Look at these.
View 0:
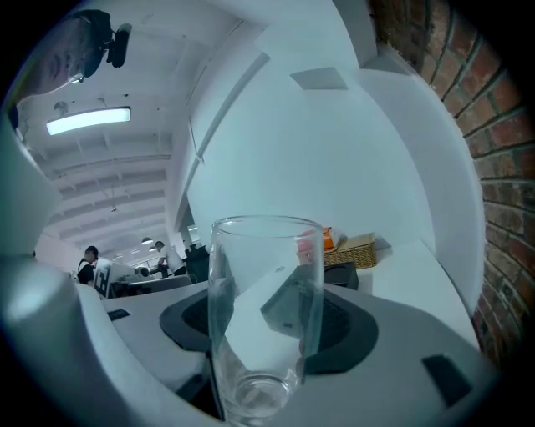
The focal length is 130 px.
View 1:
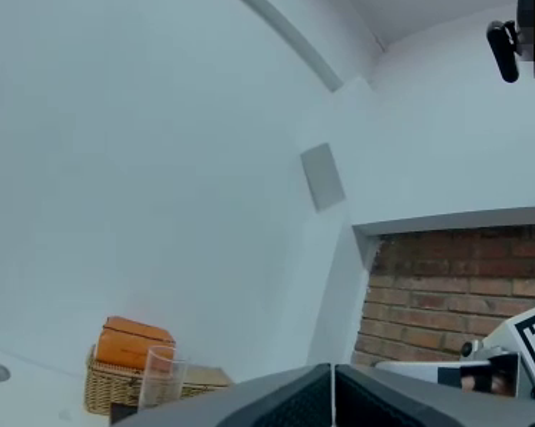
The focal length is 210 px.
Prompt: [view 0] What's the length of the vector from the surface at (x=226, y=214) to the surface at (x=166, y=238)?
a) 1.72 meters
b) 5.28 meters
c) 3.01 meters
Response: b

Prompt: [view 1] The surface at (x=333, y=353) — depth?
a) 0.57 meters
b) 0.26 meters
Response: a

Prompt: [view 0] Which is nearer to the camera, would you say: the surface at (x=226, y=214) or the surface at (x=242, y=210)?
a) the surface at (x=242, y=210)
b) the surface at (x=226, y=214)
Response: a

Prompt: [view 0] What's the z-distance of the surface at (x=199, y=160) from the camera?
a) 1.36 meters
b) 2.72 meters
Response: a

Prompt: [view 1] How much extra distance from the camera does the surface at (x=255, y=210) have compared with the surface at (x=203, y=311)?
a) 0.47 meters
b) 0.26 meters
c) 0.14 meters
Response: c

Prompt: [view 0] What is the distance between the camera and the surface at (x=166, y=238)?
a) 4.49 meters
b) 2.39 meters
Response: a

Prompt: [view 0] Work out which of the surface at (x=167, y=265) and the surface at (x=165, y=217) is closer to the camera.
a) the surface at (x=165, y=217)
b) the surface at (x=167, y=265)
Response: b

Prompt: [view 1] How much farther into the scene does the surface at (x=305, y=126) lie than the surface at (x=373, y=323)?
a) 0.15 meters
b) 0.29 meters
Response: b

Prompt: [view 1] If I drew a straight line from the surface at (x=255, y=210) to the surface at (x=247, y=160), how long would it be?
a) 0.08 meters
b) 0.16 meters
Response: b

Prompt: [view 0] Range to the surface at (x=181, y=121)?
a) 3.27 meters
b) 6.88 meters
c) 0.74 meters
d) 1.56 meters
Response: d

